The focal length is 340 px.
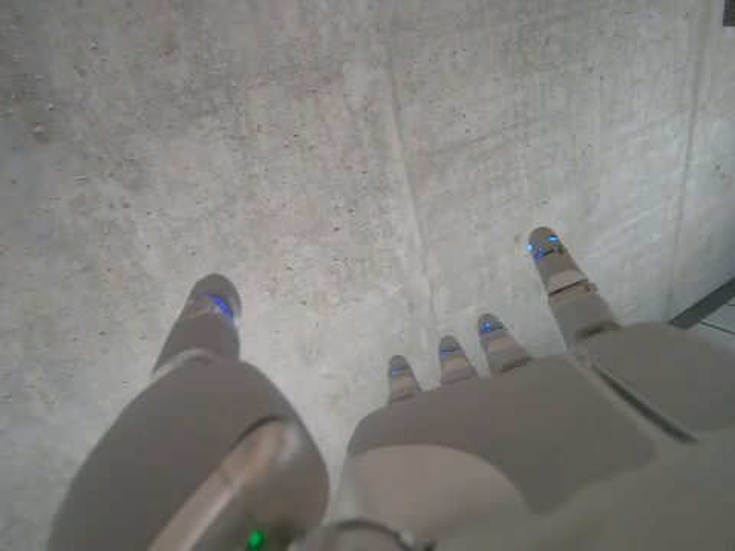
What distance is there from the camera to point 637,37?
1.08 meters

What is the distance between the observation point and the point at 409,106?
0.84 meters

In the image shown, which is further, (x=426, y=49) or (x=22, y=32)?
(x=426, y=49)

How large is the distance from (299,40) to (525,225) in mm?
799

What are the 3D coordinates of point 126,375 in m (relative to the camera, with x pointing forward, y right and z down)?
(0.738, -0.530, 0.204)

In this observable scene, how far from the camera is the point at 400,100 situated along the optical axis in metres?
0.83

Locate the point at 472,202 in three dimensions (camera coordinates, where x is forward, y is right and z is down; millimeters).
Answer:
(983, 301, -189)

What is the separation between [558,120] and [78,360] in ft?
4.43

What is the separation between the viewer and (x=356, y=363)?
3.149 feet

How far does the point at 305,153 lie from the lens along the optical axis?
2.539ft

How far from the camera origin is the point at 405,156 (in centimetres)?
86.9

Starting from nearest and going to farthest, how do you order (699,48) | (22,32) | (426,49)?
(22,32) → (426,49) → (699,48)

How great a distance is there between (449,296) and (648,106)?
0.93 metres

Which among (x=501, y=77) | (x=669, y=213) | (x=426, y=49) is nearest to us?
(x=426, y=49)

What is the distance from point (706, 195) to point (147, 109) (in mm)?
2006

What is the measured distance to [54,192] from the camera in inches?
24.48

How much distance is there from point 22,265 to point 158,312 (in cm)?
23.0

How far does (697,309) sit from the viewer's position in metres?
1.59

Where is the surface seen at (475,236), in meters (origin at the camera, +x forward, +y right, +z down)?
(1.017, 0.322, -0.105)

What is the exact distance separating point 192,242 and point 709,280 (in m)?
2.22

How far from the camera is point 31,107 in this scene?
58.6cm

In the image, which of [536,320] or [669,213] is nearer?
[536,320]

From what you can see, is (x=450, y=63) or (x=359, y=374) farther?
(x=359, y=374)
